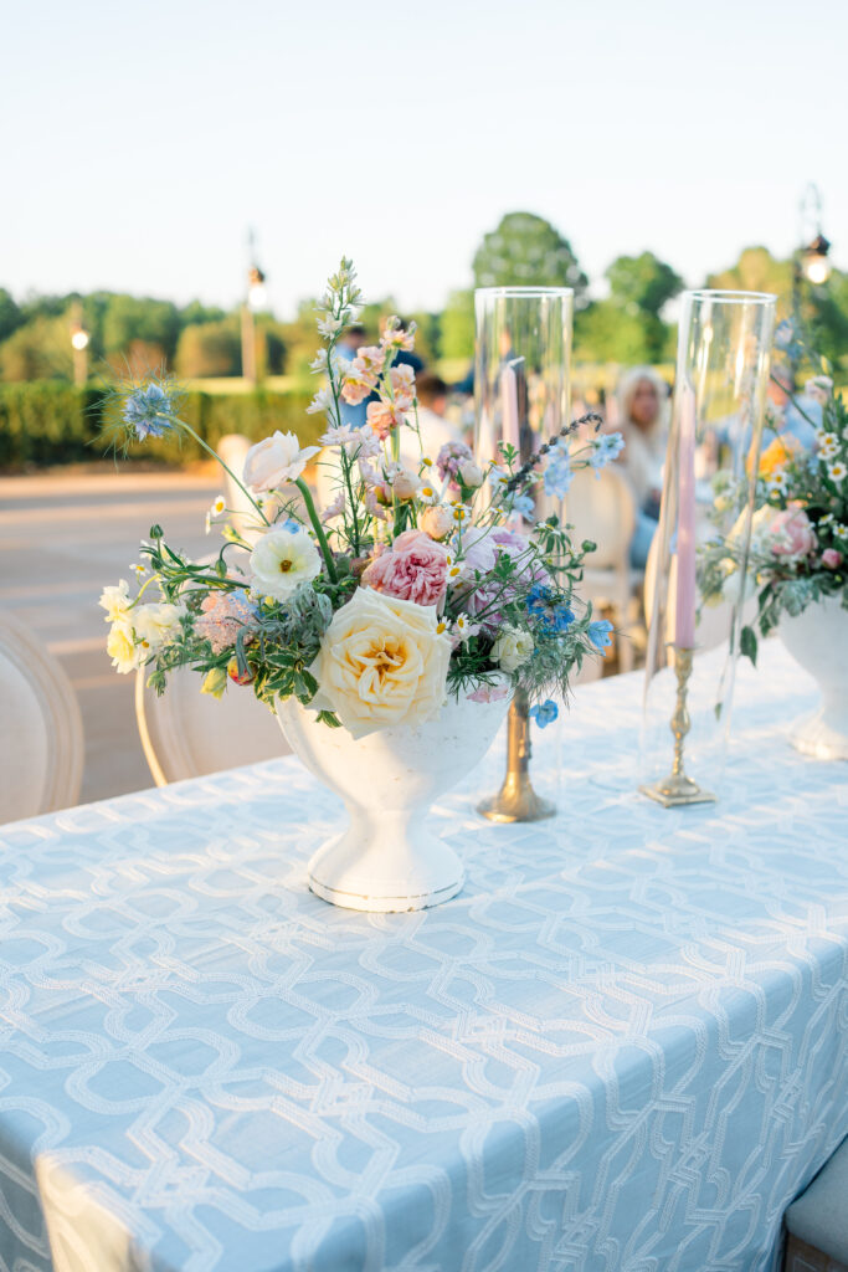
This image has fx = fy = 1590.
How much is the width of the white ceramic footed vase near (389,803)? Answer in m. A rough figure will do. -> 0.17
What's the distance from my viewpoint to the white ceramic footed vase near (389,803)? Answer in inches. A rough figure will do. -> 48
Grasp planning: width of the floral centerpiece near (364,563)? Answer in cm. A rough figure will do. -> 35
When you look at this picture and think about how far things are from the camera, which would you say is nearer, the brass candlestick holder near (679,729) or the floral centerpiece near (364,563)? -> floral centerpiece
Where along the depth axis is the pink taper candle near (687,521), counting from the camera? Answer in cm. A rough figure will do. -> 143
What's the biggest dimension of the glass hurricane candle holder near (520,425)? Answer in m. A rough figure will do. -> 0.46
